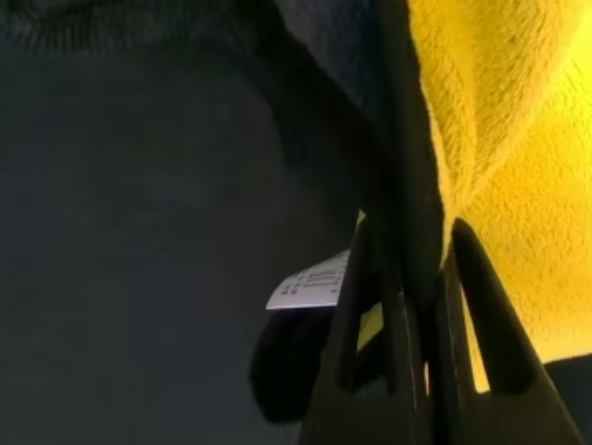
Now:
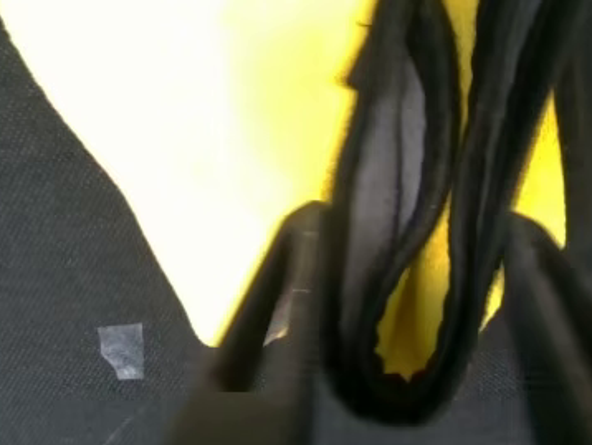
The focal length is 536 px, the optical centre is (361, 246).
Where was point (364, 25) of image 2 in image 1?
out of view
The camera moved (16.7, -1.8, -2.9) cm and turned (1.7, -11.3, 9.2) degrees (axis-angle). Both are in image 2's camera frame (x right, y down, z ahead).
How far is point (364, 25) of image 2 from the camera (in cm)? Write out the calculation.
Same point in image 1: out of view, so can't triangulate
Depth by eye ≈ 12.7 cm
